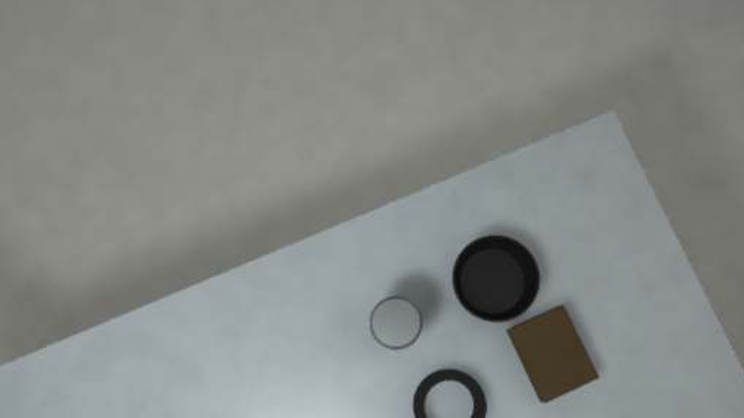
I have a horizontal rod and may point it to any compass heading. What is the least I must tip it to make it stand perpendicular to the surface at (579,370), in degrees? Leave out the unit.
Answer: 90
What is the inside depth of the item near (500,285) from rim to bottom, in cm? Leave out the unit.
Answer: 4.0
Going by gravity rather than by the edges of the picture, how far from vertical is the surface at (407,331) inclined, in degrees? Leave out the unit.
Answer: 89
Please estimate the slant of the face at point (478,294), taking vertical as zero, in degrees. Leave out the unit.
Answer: 90
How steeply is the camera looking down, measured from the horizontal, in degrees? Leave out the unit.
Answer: 77
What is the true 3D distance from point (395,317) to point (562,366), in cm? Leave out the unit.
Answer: 26.6
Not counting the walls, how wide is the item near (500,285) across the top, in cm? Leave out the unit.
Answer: 12.4
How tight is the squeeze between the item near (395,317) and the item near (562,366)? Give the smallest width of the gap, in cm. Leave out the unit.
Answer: 13.3
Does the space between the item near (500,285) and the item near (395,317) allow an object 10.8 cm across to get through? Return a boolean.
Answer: False
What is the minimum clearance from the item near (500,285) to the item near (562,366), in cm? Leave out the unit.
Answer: 1.3
